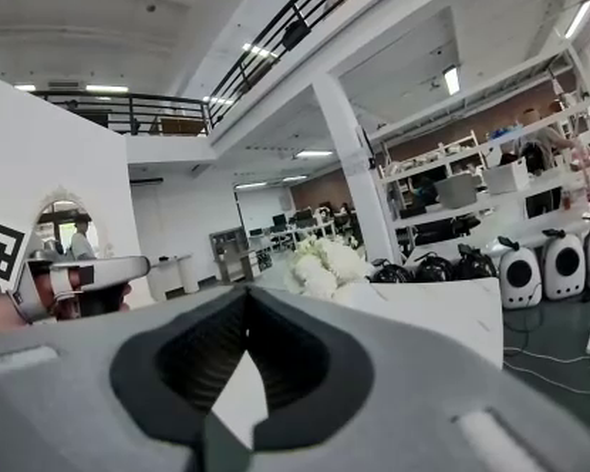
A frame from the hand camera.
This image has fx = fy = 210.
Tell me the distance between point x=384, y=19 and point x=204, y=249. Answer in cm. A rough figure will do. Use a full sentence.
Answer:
Measured point to point, point x=384, y=19 and point x=204, y=249 are 475 cm apart.
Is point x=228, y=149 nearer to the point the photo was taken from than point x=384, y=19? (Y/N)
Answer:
N.
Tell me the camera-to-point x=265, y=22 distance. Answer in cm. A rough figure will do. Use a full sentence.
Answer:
Relative to the camera, point x=265, y=22 sits at a depth of 372 cm.
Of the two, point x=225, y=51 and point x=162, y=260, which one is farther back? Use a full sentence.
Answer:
From the camera's viewpoint, the farther of point x=225, y=51 and point x=162, y=260 is point x=225, y=51.
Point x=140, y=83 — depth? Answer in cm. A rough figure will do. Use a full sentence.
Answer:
Along the camera's viewing axis, point x=140, y=83 is 414 cm out.
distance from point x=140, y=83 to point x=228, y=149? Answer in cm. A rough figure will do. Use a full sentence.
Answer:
Point x=228, y=149 lies at a distance from point x=140, y=83 of about 456 cm.
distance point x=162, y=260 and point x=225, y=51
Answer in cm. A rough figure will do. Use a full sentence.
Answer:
A straight line from point x=162, y=260 to point x=225, y=51 would be 556 cm long.
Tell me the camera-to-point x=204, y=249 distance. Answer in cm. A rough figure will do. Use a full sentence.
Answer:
Measured from the camera, point x=204, y=249 is 443 cm away.
